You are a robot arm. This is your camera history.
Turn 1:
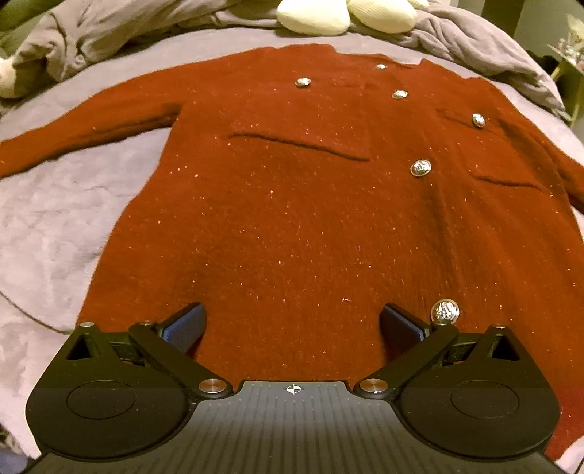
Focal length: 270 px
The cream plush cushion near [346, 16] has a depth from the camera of 45.8cm.
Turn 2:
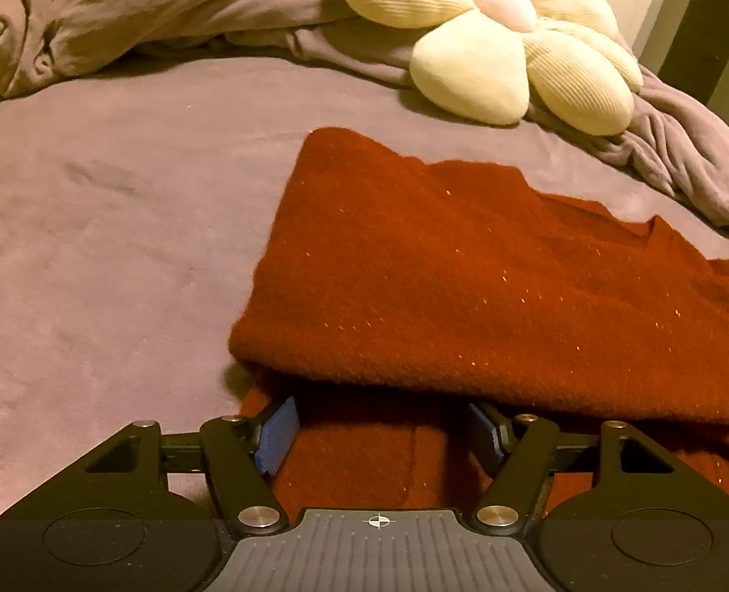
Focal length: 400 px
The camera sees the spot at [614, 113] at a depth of 43.0cm.
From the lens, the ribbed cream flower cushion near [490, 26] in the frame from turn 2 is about 44.7cm away.
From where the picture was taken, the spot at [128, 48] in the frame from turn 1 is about 50.0cm away.
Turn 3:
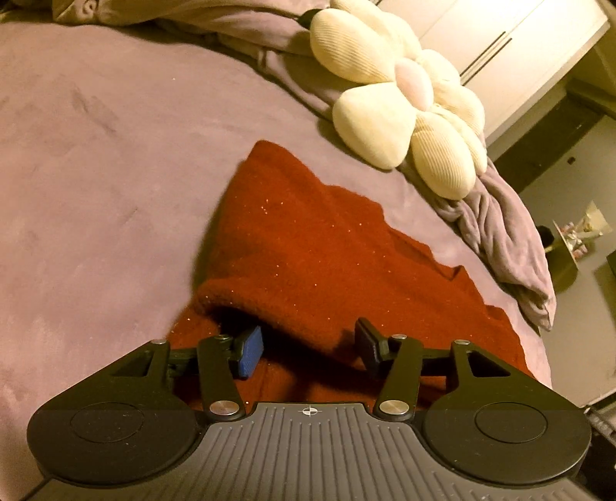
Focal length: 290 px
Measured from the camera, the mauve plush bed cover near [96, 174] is 18.3cm away.
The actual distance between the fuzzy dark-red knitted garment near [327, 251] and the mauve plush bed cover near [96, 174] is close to 19.9cm.
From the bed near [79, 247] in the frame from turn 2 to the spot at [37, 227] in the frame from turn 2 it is 5.5cm.
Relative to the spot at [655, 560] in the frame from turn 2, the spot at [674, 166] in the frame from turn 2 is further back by 39.0cm.
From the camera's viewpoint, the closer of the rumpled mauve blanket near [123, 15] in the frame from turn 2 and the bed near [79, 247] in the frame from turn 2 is the bed.
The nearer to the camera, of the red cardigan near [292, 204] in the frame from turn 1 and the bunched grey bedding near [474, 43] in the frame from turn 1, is the red cardigan.
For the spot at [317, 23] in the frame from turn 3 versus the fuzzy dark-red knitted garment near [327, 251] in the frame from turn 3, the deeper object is the spot at [317, 23] in the frame from turn 3.
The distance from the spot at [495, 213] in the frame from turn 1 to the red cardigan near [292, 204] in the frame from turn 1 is 16.4cm.
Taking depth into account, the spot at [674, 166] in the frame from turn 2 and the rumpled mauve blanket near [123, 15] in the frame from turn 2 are 78.3cm apart.
